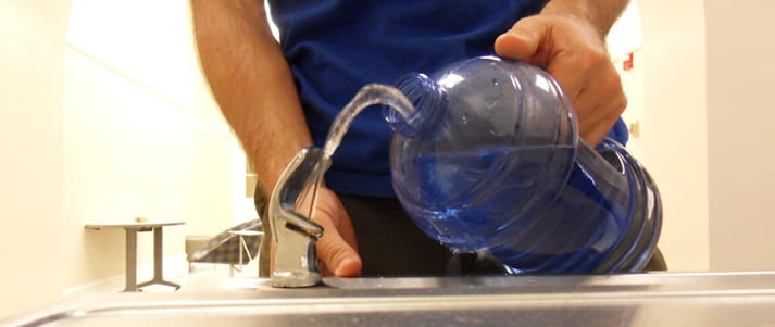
<question>Is the width of the chrome faucet above 3 in?
1: No
2: Yes</question>
<answer>1</answer>
<question>Is the large plastic bottle more than 2 in wide, edge to edge?
1: No
2: Yes</question>
<answer>2</answer>
<question>Before the grasp: does the bottle neck fit within a 1.3 in grip aperture?
1: No
2: Yes</question>
<answer>1</answer>
<question>Longest visible extent of the chrome faucet?
1: 2 in
2: 4 in</question>
<answer>2</answer>
<question>distance camera the chrome faucet
1: 23 in
2: 8 in
3: 39 in
4: 13 in</question>
<answer>1</answer>
